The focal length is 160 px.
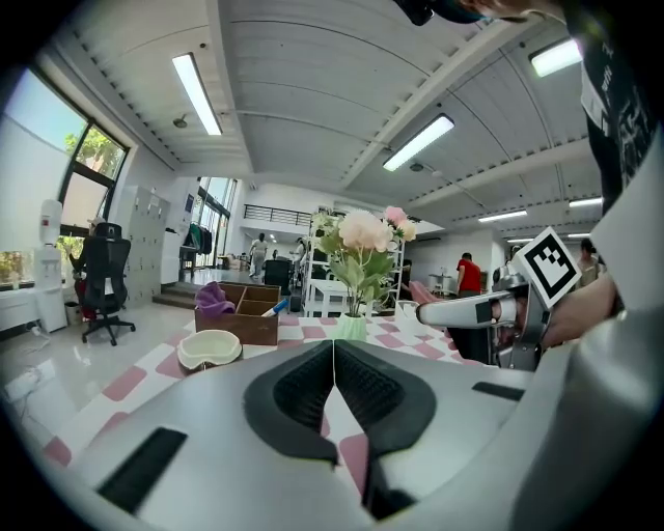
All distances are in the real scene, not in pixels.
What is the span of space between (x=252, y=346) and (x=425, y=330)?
0.512 metres

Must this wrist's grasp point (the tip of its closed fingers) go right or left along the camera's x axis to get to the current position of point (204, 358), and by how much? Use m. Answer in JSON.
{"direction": "left", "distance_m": 0.166}

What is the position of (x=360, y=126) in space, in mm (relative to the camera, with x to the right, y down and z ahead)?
(386, -1897, 1703)

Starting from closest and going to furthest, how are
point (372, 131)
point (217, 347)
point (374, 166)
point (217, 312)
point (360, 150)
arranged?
point (217, 347)
point (217, 312)
point (372, 131)
point (360, 150)
point (374, 166)

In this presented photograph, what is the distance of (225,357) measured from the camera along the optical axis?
0.167 meters

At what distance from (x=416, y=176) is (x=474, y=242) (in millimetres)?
3769

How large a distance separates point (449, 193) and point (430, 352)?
3.642 m

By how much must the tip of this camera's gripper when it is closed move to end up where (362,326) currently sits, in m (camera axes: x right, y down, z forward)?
(0.038, 0.038, 0.113)

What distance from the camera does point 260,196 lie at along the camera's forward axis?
486.8 cm

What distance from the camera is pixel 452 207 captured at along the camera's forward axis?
3534 mm

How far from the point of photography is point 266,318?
322 mm

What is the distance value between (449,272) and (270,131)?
21.440 feet

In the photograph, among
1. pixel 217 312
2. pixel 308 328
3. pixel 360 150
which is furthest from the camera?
pixel 360 150

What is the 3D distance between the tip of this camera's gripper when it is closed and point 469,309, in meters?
0.140

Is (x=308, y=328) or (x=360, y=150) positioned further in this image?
(x=360, y=150)

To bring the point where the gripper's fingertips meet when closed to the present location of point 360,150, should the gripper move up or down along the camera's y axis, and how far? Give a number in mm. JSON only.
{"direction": "up", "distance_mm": 1942}

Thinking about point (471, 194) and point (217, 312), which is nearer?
point (217, 312)

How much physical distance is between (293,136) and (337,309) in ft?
9.470

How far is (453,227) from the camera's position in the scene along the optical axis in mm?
4294

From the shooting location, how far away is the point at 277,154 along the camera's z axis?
243.8 cm

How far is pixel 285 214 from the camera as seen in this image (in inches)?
200.89

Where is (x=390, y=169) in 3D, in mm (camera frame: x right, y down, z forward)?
(891, -1459, 2096)

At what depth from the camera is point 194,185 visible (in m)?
3.124

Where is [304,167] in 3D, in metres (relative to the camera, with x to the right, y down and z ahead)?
(-0.561, -1.984, 2.859)

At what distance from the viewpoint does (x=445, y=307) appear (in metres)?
0.150

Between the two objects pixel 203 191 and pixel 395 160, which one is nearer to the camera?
pixel 395 160

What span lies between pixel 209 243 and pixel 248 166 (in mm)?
2933
